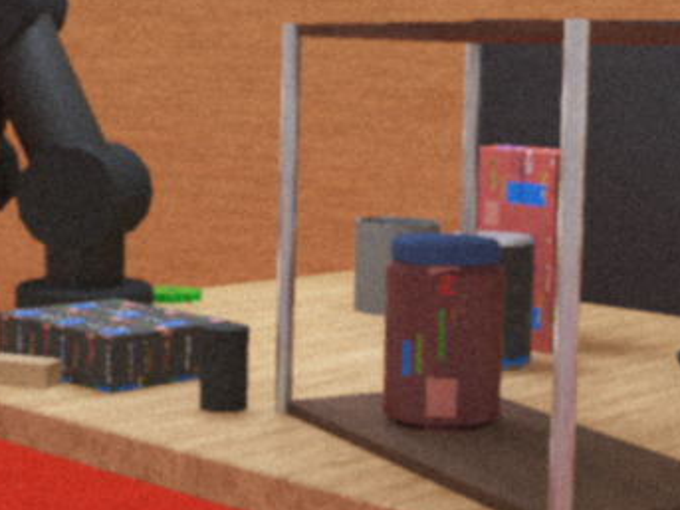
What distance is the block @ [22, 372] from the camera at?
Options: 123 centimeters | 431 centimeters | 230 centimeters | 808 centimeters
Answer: 123 centimeters
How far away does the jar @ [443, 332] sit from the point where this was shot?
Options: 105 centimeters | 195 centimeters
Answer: 105 centimeters
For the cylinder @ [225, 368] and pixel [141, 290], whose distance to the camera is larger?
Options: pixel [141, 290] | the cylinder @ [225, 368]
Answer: pixel [141, 290]
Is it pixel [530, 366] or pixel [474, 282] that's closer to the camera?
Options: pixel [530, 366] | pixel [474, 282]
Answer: pixel [474, 282]
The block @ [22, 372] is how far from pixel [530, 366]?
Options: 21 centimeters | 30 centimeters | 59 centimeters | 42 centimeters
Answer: 42 centimeters
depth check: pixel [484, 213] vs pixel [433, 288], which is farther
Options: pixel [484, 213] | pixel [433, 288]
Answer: pixel [484, 213]
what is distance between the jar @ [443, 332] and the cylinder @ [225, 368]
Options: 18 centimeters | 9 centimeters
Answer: 18 centimeters
